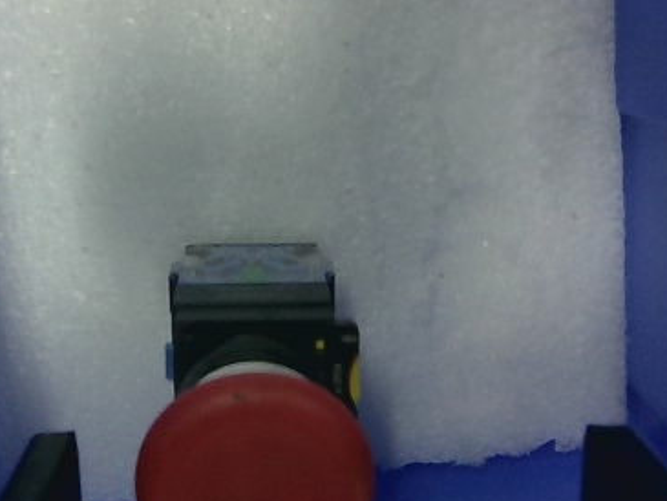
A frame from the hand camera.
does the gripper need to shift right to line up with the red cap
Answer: No.
